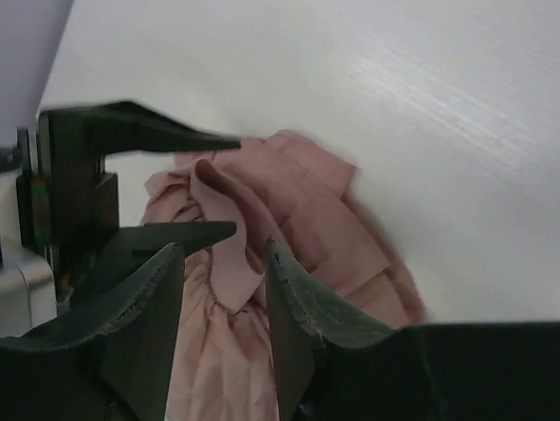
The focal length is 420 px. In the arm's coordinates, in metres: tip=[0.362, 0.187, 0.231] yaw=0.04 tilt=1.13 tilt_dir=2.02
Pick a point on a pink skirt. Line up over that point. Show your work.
Pink skirt: pixel (321, 225)
Where the gripper would land: (413, 243)
Offset right in the picture: about -0.062 m
Offset up in the picture: about 0.015 m
Picture right, in the arm's axes = (cos(yaw), sin(yaw)) = (cos(0.04), sin(0.04)) = (0.999, 0.040)
Picture up, in the arm's axes = (-sin(yaw), cos(yaw)) = (-0.040, 0.999)
Move = offset right * picture right + offset up * picture up = -0.062 * (0.999, 0.040) + 0.015 * (-0.040, 0.999) = (-0.063, 0.013) m
Target = tip + move = (0.362, 0.187) + (-0.063, 0.013) = (0.299, 0.200) m
Distance to move = sqrt((-0.063)^2 + 0.013^2) = 0.064 m
Lined up before moving (within 0.02 m)? 0.064 >= 0.02, so no
